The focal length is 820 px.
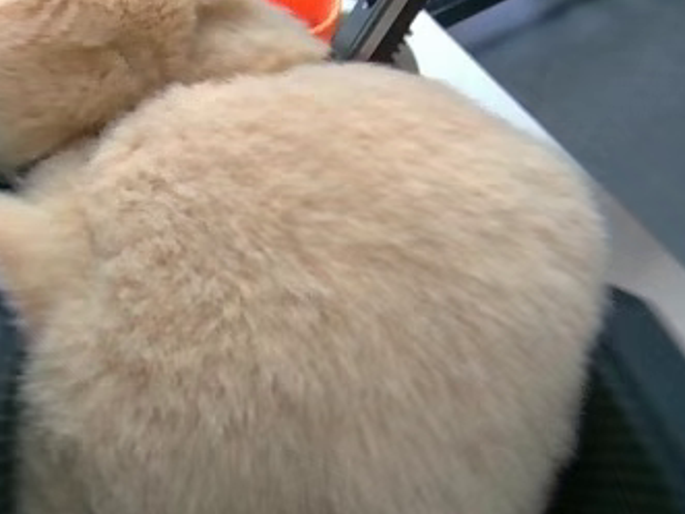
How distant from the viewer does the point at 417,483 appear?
6.7 centimetres

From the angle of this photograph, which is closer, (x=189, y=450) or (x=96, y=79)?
(x=189, y=450)

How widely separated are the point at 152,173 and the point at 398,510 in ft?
0.117

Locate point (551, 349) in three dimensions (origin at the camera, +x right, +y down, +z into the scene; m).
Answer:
(0.017, 0.008, 0.072)

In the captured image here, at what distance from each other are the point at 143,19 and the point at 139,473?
52 millimetres

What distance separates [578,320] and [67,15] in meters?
0.064

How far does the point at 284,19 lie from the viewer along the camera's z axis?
93 millimetres

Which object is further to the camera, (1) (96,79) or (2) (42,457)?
(1) (96,79)

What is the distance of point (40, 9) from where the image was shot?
3.53 inches

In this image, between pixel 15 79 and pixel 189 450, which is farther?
pixel 15 79

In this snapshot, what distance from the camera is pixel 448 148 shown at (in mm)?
76

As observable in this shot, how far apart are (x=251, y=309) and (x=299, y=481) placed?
14 millimetres

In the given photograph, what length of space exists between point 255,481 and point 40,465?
0.059 feet

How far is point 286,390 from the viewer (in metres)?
0.065

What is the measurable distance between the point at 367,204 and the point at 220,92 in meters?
0.021

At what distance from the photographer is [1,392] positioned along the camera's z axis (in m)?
0.065

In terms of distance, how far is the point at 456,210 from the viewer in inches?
2.83

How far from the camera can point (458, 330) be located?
2.72 inches

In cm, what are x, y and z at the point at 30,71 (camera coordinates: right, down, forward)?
(-3.6, -2.1, 8.9)

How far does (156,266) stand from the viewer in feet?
0.225

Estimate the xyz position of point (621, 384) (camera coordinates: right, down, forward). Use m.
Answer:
(0.023, 0.011, 0.073)
